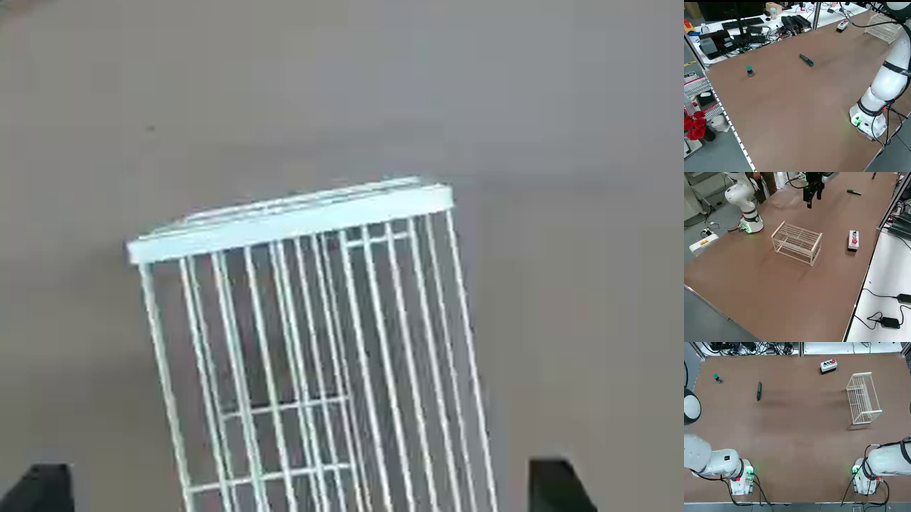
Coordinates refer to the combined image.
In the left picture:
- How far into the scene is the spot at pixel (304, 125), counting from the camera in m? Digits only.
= 0.587
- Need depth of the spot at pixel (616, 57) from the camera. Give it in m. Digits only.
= 0.581
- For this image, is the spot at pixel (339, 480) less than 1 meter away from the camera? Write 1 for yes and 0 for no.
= 1
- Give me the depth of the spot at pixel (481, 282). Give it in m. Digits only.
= 0.603
